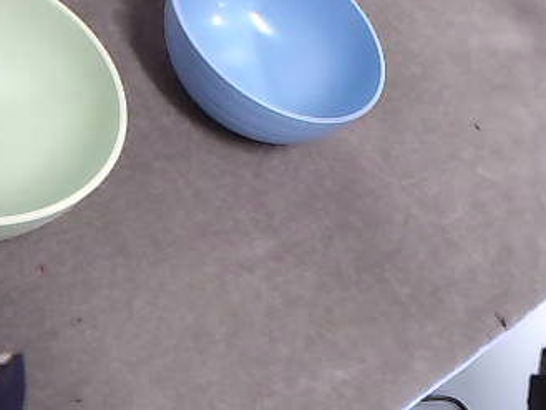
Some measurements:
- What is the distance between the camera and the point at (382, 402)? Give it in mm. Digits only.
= 397
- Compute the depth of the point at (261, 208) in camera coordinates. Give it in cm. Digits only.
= 42.9
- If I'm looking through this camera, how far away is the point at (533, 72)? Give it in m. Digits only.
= 0.660
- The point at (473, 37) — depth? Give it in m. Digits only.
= 0.642
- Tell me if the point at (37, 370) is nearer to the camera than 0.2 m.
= no
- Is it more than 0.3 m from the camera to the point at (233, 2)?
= yes
